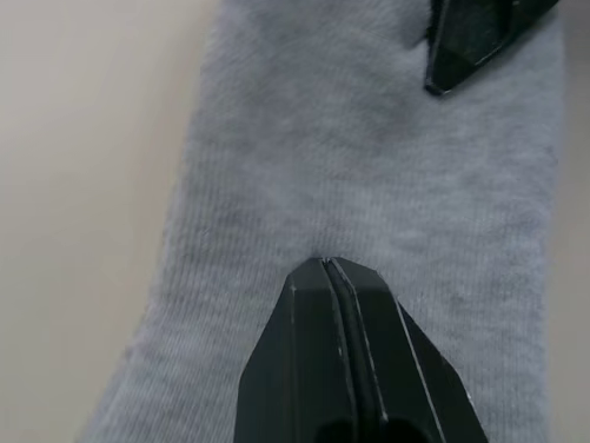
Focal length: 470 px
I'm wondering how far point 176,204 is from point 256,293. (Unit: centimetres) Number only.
2.2
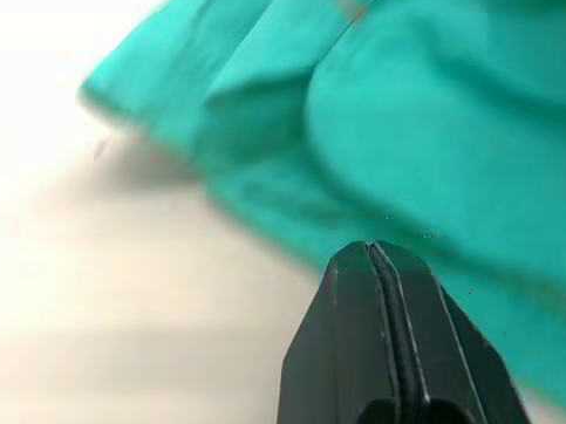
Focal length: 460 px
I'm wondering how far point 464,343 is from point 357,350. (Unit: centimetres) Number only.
1.6
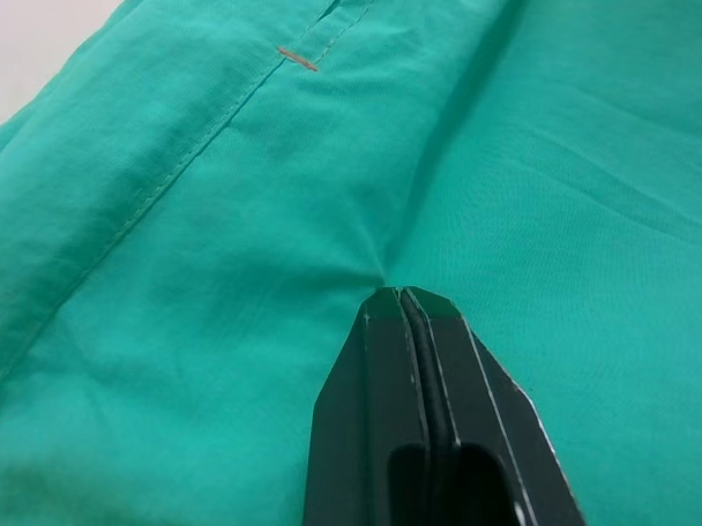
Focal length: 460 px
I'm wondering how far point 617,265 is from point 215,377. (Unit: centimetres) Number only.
9.0
